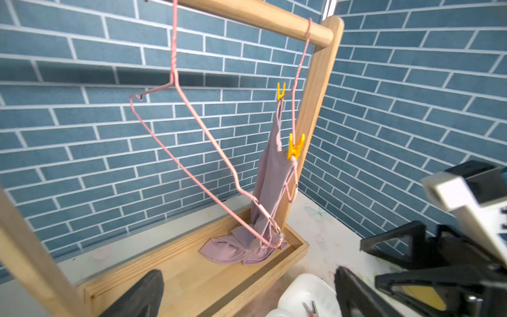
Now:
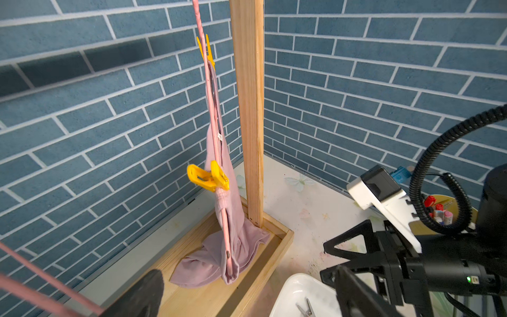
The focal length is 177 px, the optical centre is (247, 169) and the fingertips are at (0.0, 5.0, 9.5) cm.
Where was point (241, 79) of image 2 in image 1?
[302, 113]
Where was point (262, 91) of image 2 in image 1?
[315, 122]
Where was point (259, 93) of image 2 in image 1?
[312, 124]
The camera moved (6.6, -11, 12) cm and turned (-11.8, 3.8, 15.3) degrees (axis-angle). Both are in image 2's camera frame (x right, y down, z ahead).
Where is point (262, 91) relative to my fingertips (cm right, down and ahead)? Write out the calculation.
Match in image 1: (315, 122)
Lens distortion: small
With the camera's turn undone = (315, 122) rotated by (11.8, -3.8, -15.3) degrees = (287, 66)
Shift in x = 287 - 262 = 25 px
Pixels from centre = 287 - 247 = 40 px
Depth = (focal length * move right - pixels from centre * move ahead) / shift = (177 * 6.6 - 40 * 12) / 25 = (1168.2 - 480) / 25 = 688.2 / 25 = 27.5 cm
Right of the camera ≈ 2.3 cm
Down from the camera ≈ -11.4 cm
Offset = (right, down, depth) - fingertips = (2.3, -11.4, 27.5) - (0.0, 5.0, 9.5) = (2.3, -16.4, 18.0) cm
Between the fingers? no
